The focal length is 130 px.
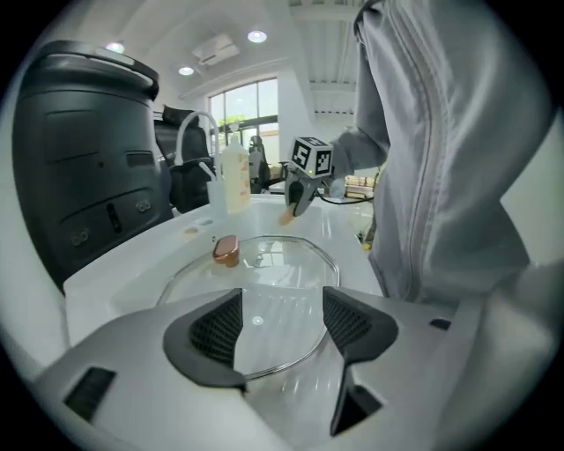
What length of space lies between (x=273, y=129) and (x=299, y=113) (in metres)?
1.20

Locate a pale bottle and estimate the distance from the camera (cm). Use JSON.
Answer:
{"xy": [234, 179], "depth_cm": 44.6}

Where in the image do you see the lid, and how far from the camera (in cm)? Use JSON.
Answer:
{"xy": [264, 273], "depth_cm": 24.5}

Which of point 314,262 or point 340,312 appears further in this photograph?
point 314,262

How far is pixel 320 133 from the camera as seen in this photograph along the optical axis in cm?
382.1

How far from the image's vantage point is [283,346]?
0.11 metres

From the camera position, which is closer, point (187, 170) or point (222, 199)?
point (222, 199)

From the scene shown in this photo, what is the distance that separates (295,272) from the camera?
0.23 metres

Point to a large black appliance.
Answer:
(79,158)

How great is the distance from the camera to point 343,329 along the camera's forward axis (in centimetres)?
6.2

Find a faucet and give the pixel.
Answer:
(215, 139)

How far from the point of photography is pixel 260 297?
185 millimetres

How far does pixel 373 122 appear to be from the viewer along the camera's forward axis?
0.23 m

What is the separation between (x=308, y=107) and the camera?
3.54 meters

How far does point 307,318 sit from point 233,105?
7.41m

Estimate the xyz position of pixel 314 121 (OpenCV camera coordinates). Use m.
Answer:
(1.065, -3.417, 3.705)

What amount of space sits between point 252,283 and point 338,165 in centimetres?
32.4

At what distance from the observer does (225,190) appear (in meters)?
0.40

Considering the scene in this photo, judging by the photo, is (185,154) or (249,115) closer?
(185,154)

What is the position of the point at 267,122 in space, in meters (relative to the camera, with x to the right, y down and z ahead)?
(-0.592, -4.111, 4.572)

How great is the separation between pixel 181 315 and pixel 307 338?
0.12 metres
